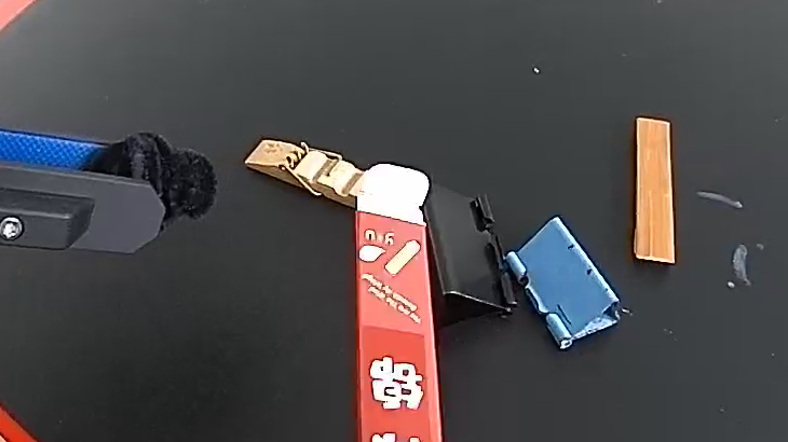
**Question:** Give me the range from the camera to the blue clip at pixel x=551, y=266. Answer in m. Return JSON.
**Answer:** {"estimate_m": 0.184}

**Question:** Not the length, the width: how wide is the blue clip at pixel x=551, y=266, in m? Return JSON.
**Answer:** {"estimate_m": 0.020}

**Question:** Tell me how far into the scene the tan clip at pixel x=323, y=174 sits, measured from the camera. Answer in m. Return JSON.
**Answer:** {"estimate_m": 0.213}

